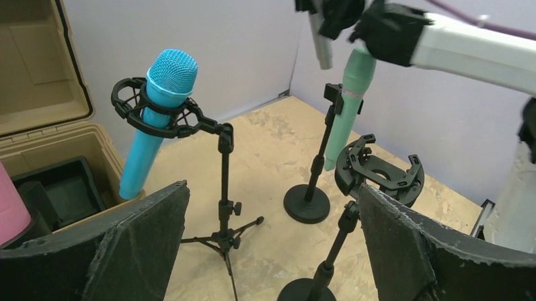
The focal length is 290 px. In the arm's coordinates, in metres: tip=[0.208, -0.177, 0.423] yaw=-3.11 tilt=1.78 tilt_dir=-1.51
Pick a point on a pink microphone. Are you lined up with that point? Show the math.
Pink microphone: at (15, 215)
Spot straight below the gripper: below the image
Offset right in the image ≈ -0.165 m
Offset up in the image ≈ 0.020 m
Image right, in the arm's axes = (cos(yaw), sin(yaw)) = (cos(-3.11), sin(-3.11)) = (-1.000, -0.032)
Image up, in the arm's axes = (-sin(yaw), cos(yaw)) = (0.032, -1.000)
Move = offset right × image right + offset up × image up = -0.165 × (-1.000, -0.032) + 0.020 × (0.032, -1.000) = (0.166, -0.015) m
New position = tip + move = (0.208, -0.177) + (0.166, -0.015) = (0.374, -0.192) m
Distance to move = √(0.166² + (-0.015)²) = 0.167 m
Lined up (within 0.02 m)? 0.167 ≥ 0.02, so no
